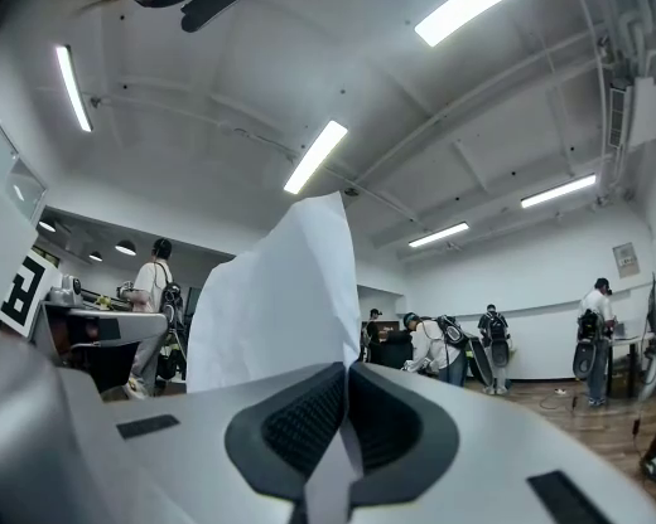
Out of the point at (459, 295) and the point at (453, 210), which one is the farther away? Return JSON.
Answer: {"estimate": "point at (459, 295)"}
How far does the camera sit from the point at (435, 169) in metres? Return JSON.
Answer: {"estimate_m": 2.50}
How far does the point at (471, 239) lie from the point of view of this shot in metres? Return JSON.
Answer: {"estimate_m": 3.39}
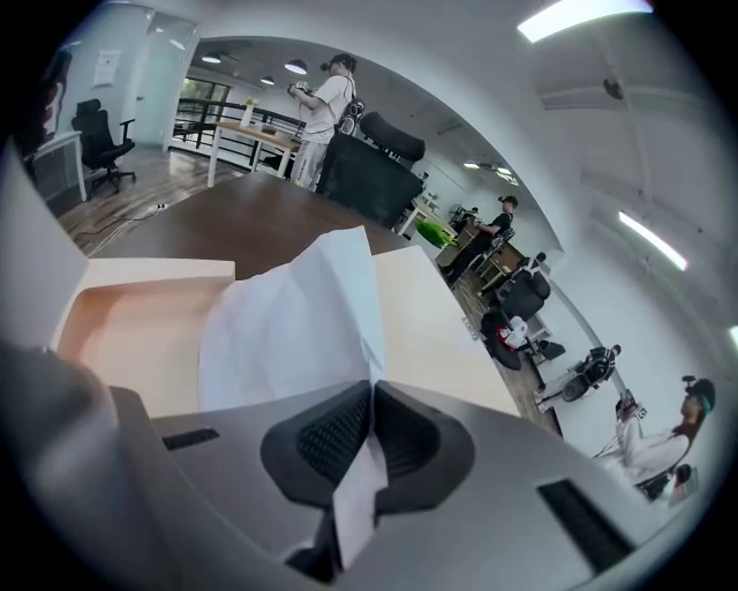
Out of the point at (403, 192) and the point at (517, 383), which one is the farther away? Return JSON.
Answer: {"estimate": "point at (517, 383)"}
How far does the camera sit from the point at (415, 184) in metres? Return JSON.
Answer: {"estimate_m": 0.82}
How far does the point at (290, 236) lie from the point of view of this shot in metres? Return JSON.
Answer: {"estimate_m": 0.35}
